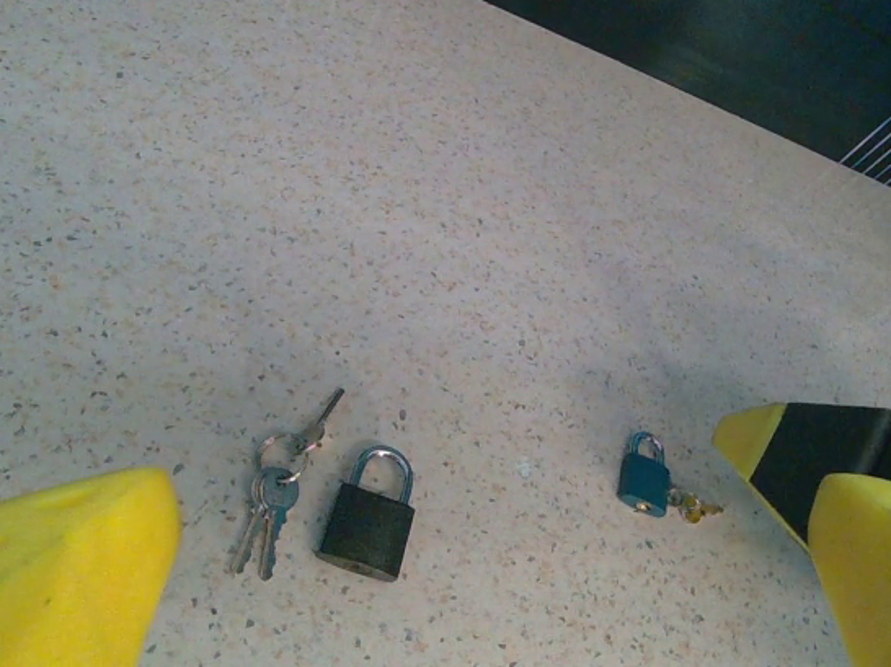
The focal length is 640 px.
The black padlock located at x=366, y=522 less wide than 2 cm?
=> nope
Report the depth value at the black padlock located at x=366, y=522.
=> 24.5 cm
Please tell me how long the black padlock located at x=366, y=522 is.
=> 5.3 cm
